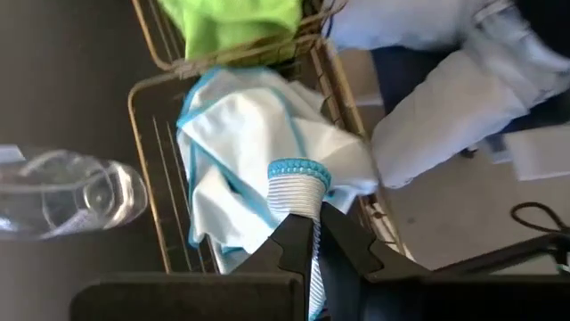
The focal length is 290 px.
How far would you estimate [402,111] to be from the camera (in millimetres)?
687

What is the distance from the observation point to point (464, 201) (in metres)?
1.238

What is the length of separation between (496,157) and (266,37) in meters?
0.710

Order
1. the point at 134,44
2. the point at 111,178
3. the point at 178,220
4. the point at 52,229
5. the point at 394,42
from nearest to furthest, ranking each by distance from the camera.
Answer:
the point at 52,229
the point at 111,178
the point at 178,220
the point at 134,44
the point at 394,42

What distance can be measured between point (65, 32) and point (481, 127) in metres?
0.812

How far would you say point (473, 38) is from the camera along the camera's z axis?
64.8 centimetres

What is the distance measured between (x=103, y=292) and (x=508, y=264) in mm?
490

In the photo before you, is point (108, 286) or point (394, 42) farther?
point (394, 42)

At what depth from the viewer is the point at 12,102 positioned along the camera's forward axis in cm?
41.0

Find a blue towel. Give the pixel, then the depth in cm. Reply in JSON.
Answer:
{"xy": [258, 134], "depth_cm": 27.6}

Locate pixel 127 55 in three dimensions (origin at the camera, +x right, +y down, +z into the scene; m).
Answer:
(-0.237, -0.160, 0.424)

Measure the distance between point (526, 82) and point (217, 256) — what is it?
710mm

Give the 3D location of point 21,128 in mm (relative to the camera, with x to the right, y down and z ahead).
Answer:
(-377, -50, 405)

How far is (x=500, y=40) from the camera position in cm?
61.1

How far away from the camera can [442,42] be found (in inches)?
28.25

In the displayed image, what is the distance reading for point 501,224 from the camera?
1232mm

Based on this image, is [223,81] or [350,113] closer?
[223,81]

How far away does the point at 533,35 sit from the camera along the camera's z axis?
1.860ft
